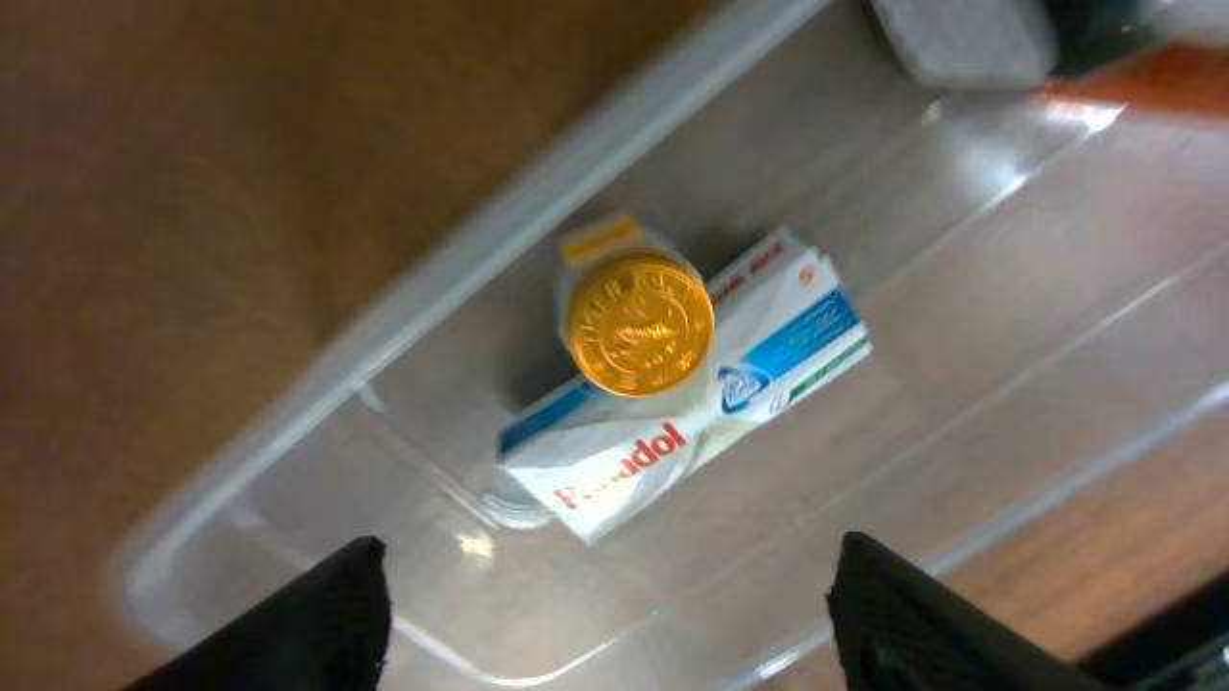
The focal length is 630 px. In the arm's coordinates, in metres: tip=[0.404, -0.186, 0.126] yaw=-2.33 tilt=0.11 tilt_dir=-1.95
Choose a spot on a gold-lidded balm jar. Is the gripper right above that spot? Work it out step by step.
Gold-lidded balm jar: at (638, 323)
Spot straight below the gripper: (585, 355)
Gap right in the picture ≈ 0.014 m
Gap up in the picture ≈ 0.009 m
Picture right, in the arm's axes = (cos(yaw), sin(yaw)) = (cos(-2.33), sin(-2.33)) = (-0.688, -0.725)
Picture up, in the arm's axes = (-sin(yaw), cos(yaw)) = (0.725, -0.688)
Move = gap right * picture right + gap up * picture up = 0.014 * (-0.688, -0.725) + 0.009 * (0.725, -0.688) = (-0.003, -0.016) m
Goal = tip + move = (0.404, -0.186) + (-0.003, -0.016) = (0.401, -0.202) m
Length of the move = sqrt((-0.003)^2 + (-0.016)^2) = 0.016 m
Lined up (within 0.02 m)? 0.016 < 0.02, so yes
